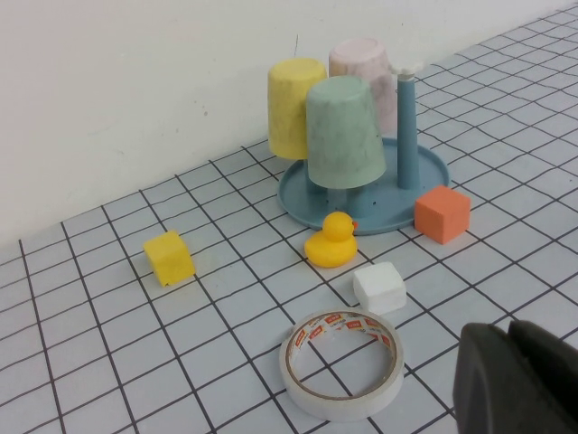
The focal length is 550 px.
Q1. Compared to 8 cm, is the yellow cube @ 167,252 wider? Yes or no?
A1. no

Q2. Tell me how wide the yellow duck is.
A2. 5.3 cm

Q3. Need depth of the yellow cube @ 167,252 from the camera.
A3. 51.0 cm

